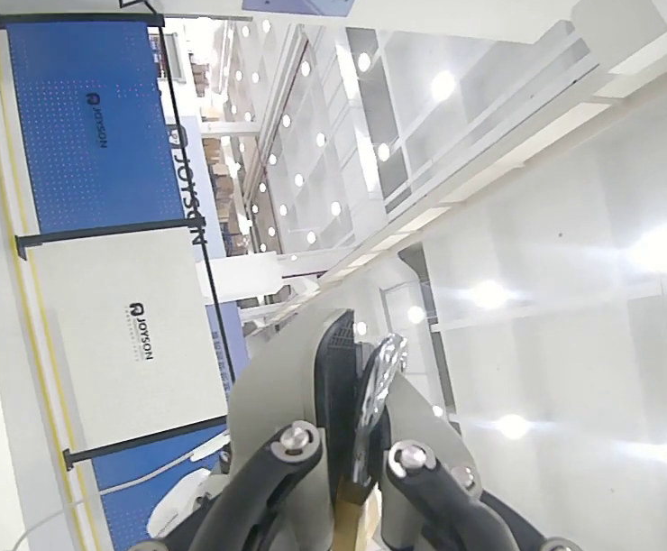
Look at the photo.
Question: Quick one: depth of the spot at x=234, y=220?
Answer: Looking through the camera, the spot at x=234, y=220 is about 8.80 m away.

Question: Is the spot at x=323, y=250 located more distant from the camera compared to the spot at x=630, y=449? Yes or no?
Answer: Yes.

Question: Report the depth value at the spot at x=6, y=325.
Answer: The depth of the spot at x=6, y=325 is 2.38 m.

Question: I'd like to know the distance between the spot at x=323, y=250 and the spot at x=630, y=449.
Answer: A straight line from the spot at x=323, y=250 to the spot at x=630, y=449 would be 6.42 m long.

